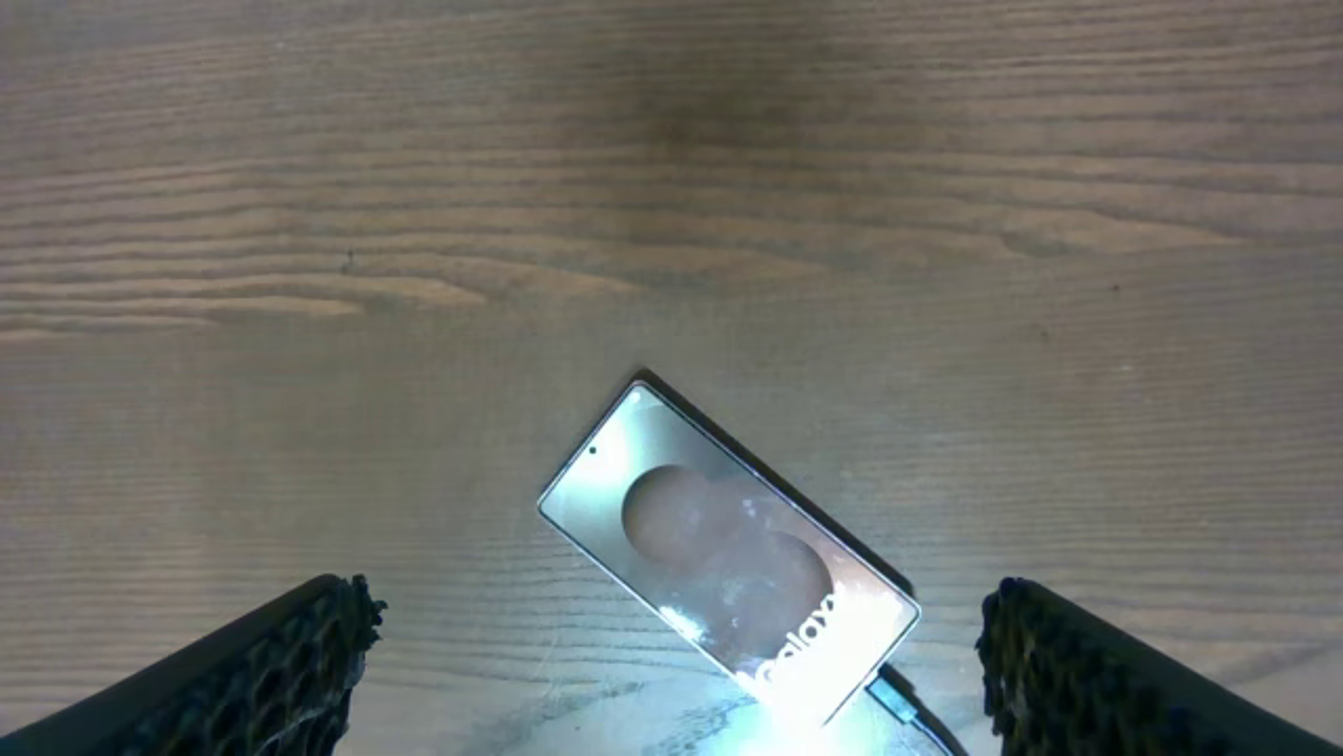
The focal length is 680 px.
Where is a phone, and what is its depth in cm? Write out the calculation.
Position in the image: (683, 517)
Edge pixels: (586, 437), (872, 675)
Apparent size = √((872 − 586)² + (675 − 437)²) = 372 px
Actual size ≈ 16.3 cm
Distance = focal length × actual size / apparent size = 680 × 16.3 / 372 = 29.8 cm
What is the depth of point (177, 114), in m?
0.33
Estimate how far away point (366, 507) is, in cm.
32.0
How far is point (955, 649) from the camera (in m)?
0.30
